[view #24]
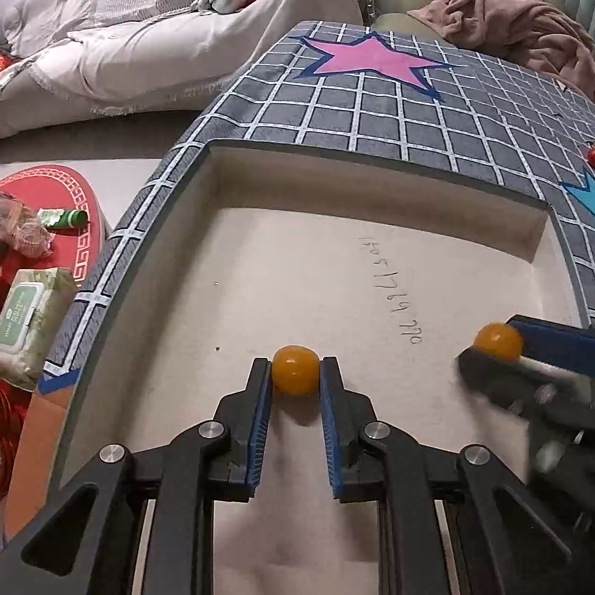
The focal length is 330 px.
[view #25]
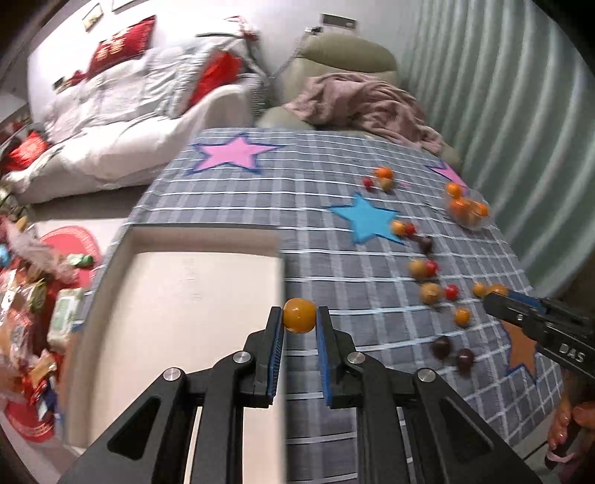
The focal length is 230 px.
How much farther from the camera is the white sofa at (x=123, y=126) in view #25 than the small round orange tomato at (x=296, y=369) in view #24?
75.1 centimeters
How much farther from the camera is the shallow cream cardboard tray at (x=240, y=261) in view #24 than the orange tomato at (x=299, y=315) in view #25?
4.9 centimeters
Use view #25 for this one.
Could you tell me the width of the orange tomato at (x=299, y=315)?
1.7 centimeters
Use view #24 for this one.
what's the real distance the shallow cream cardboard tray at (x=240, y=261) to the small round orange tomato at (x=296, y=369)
7.1 centimeters
